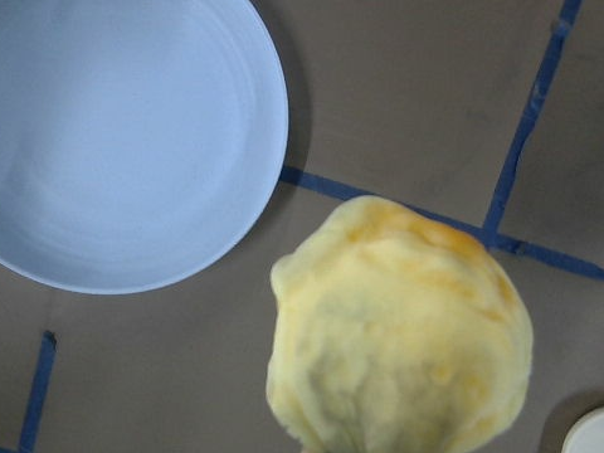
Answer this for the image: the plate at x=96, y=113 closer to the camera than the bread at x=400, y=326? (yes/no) no
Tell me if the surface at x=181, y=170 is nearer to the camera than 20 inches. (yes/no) yes
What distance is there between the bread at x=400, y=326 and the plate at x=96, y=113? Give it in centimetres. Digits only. 27.1
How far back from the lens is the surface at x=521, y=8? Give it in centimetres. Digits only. 34.2
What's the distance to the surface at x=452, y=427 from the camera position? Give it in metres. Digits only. 0.141
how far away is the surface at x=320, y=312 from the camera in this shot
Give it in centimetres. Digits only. 15.9
